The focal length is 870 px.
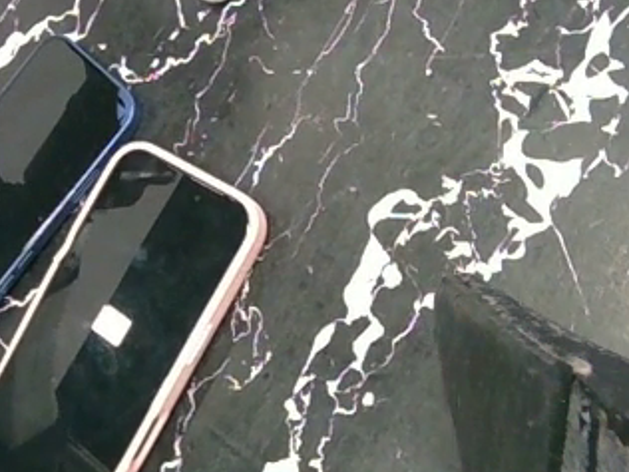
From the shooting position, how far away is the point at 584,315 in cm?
28.4

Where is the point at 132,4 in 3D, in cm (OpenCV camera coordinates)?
(-8.3, -10.5, 38.3)

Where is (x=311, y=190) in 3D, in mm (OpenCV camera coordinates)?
(-2, -18, 329)

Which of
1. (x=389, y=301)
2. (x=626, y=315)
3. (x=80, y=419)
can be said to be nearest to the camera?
(x=626, y=315)

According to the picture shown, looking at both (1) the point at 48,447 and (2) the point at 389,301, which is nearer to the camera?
(2) the point at 389,301

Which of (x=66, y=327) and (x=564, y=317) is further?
(x=66, y=327)

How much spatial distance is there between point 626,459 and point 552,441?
0.057 feet

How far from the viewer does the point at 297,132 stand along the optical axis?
33.7 centimetres

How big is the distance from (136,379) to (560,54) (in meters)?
0.19

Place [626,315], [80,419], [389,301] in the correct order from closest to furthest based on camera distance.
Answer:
[626,315]
[389,301]
[80,419]

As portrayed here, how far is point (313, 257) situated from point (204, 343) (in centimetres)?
5.2

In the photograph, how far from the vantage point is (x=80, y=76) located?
1.234 ft

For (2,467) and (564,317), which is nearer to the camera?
(564,317)

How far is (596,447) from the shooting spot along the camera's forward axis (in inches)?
3.55

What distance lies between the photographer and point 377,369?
30.5 centimetres

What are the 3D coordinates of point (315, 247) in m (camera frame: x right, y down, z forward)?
(0.000, 0.004, 0.323)

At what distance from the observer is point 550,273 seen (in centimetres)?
29.0

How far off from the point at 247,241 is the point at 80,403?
92mm

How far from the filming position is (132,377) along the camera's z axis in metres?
0.33

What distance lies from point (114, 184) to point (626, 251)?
0.636 ft

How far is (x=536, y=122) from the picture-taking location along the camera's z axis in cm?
30.3

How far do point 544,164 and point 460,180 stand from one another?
0.03 meters

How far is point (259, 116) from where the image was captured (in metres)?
0.34
